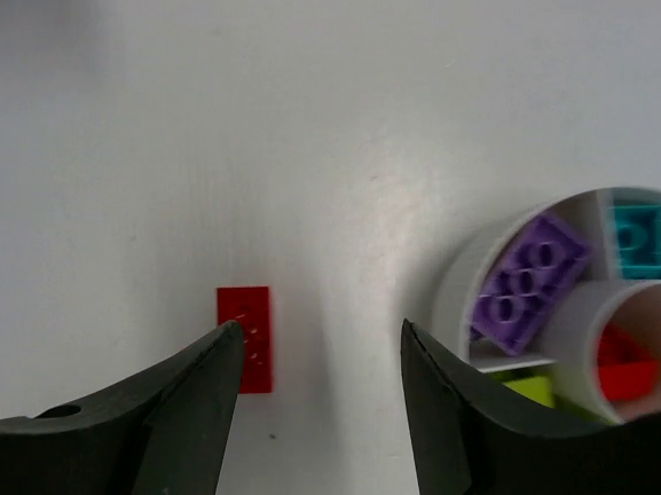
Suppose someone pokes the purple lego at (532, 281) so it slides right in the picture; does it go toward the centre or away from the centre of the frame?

Away from the centre.

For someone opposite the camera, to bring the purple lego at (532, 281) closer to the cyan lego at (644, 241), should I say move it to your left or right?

Left.

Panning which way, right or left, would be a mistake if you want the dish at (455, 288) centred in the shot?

Left.

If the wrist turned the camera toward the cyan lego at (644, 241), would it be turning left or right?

Right.

